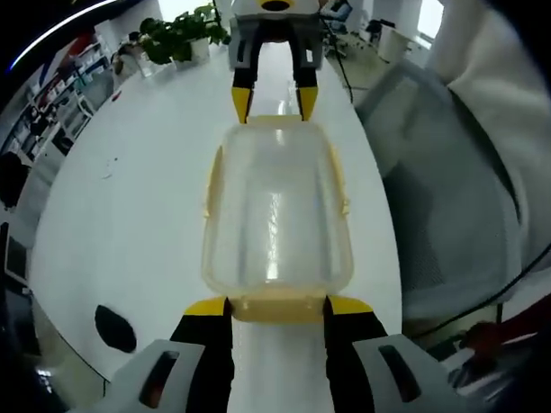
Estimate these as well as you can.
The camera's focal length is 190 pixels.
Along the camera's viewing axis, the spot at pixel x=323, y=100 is 0.387 meters out.
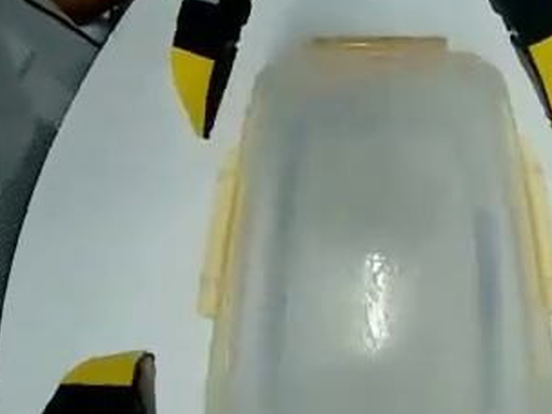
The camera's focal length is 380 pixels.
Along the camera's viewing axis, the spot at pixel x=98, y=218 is 0.243 meters out.
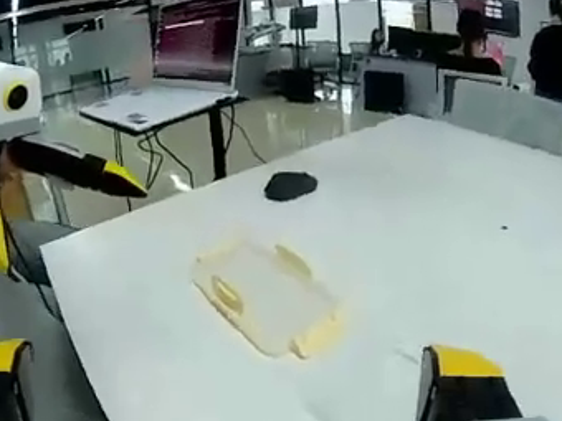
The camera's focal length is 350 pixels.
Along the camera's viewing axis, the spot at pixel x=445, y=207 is 0.578 meters out.
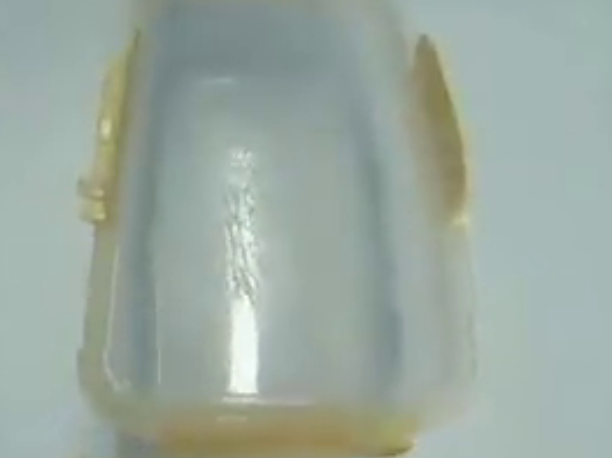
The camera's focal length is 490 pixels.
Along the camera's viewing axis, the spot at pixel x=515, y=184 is 0.249 meters out.
